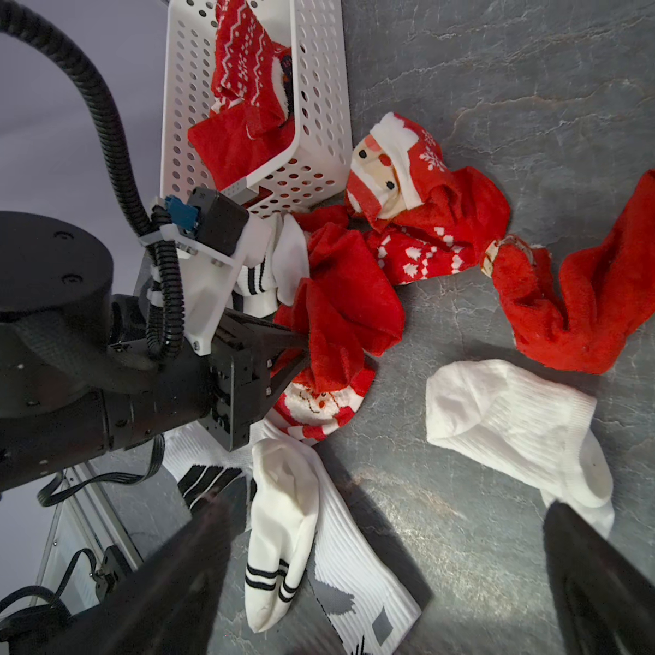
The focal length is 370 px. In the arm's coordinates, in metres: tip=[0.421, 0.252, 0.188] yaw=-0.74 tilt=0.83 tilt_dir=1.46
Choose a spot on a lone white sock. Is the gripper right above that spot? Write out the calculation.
Lone white sock: pixel (509, 420)
Going straight down, the gripper lands at: (521, 449)
Error right in the picture ≈ -0.006 m
Error up in the picture ≈ 0.016 m
Picture right, in the arm's axes = (cos(yaw), sin(yaw)) = (cos(-0.74), sin(-0.74)) = (0.738, -0.674)
Picture up, in the arm's axes = (-sin(yaw), cos(yaw)) = (0.674, 0.738)
Move = error right * picture right + error up * picture up = -0.006 * (0.738, -0.674) + 0.016 * (0.674, 0.738) = (0.006, 0.016) m
New position = tip + move = (0.421, 0.252) + (0.006, 0.016) = (0.427, 0.268) m
Distance to move = sqrt(0.006^2 + 0.016^2) = 0.017 m
Lined up (within 0.02 m)? 0.017 < 0.02, so yes
